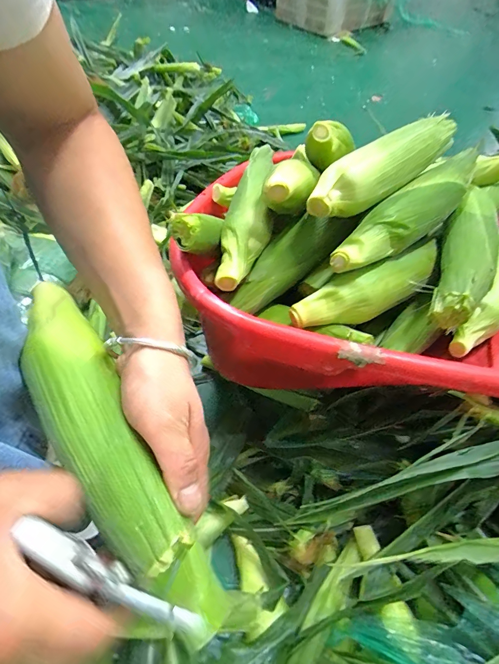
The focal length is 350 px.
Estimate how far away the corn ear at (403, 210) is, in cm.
40.3
